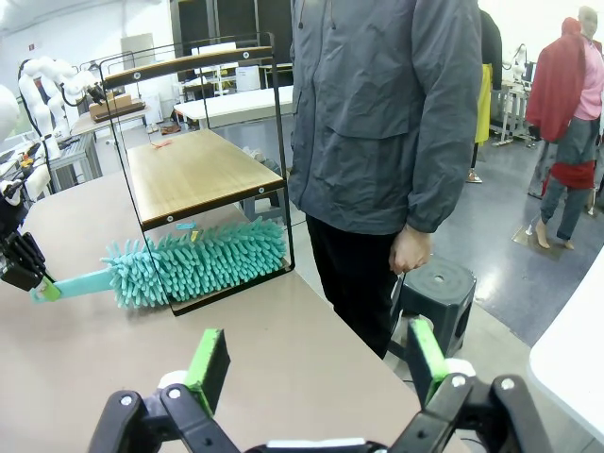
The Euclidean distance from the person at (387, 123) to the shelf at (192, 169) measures 33.2 cm.
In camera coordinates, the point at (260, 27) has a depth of 696.3 cm.
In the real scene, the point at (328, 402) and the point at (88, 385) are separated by 32.0 cm, point to point.
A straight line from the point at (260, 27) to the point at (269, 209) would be 650.5 cm long.
